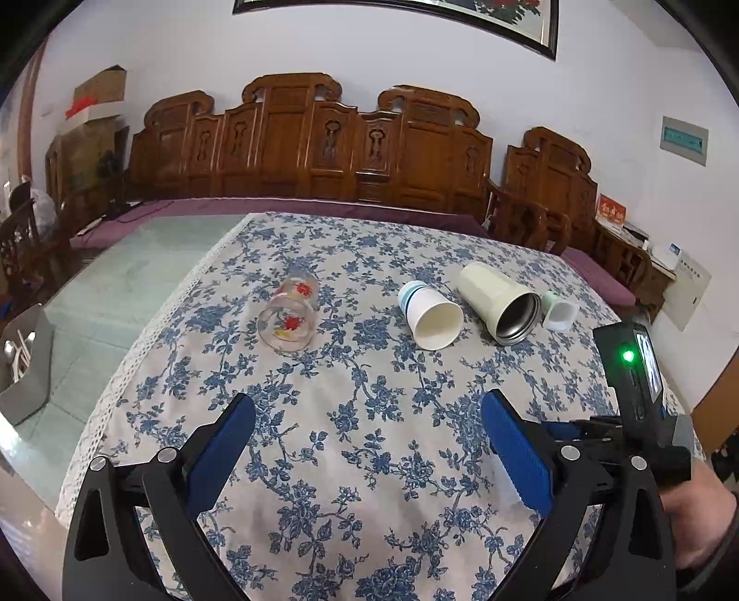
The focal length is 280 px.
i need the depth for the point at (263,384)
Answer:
11.2 in
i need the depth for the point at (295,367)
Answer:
12.3 in
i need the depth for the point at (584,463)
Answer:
2.2 in
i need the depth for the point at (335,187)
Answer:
50.0 in
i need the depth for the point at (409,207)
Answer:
51.9 in
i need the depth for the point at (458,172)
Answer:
49.3 in
